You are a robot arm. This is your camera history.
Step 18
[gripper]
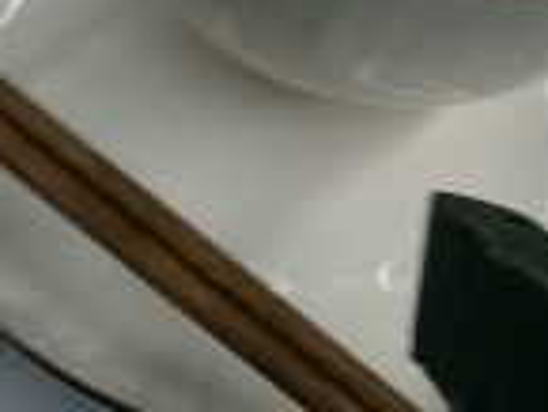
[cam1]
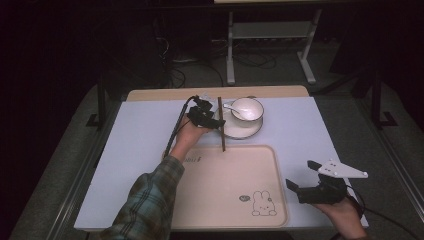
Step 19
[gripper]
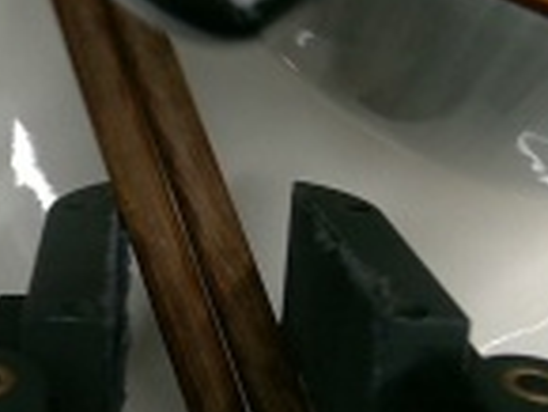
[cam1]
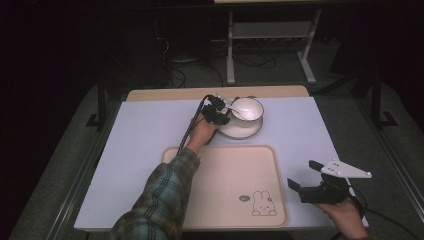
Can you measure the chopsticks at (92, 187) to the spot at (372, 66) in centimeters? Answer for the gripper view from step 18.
About 5.3 cm, straight-line.
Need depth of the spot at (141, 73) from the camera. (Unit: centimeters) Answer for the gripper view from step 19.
9.5 cm.
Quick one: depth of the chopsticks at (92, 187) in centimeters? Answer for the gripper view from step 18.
14.0 cm or so.
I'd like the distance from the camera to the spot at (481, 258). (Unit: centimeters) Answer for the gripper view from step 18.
It's 9.1 cm away.
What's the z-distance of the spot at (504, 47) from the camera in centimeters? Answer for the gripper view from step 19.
Its depth is about 7.3 cm.
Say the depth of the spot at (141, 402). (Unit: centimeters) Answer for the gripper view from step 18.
It's about 13.3 cm away.
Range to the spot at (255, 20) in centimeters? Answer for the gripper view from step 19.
Roughly 4.3 cm.
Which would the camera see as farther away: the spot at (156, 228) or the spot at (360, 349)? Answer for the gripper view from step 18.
Probably the spot at (360, 349).
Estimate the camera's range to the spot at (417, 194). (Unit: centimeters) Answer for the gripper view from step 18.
Close to 19.2 cm.
